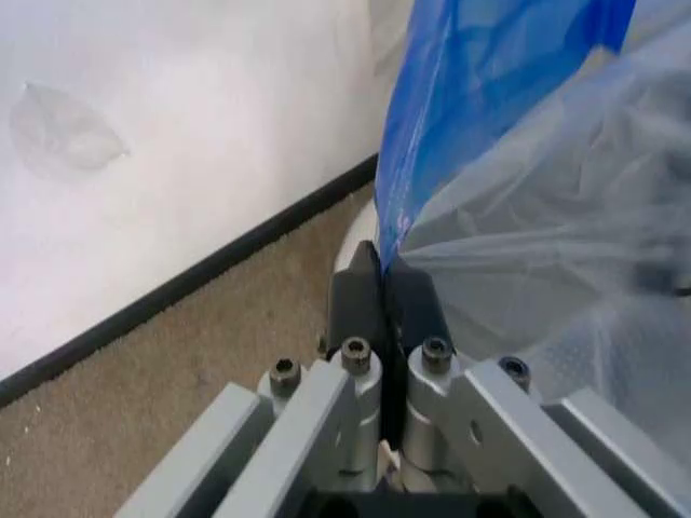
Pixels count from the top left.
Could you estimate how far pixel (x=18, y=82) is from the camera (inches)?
10
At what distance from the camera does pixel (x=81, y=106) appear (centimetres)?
29
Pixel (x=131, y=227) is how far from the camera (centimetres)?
42
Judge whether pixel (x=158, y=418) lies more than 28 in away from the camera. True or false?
False.
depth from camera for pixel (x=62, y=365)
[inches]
22
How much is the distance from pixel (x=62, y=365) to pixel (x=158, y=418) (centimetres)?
17
